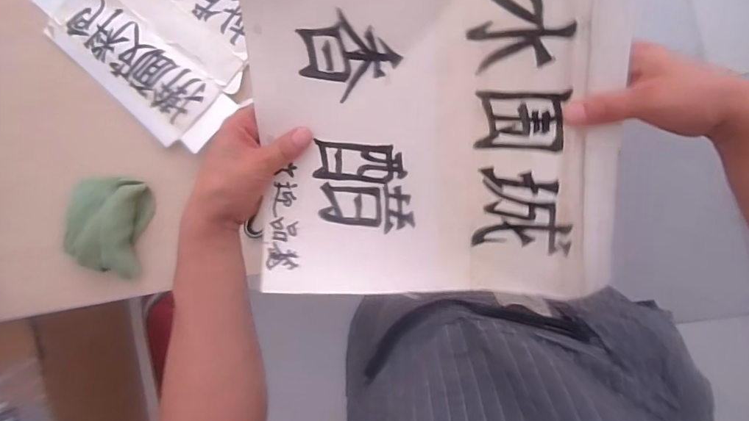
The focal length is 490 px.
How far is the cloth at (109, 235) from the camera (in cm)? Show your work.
Opposite edges: (119, 177), (97, 271)
Real size ~ 13.5 cm
Apparent size = sqrt((119 - 97)**2 + (271 - 177)**2) = 97 px
Depth = focal length * real size / apparent size = 490 * 13.5 / 97 = 68.2 cm
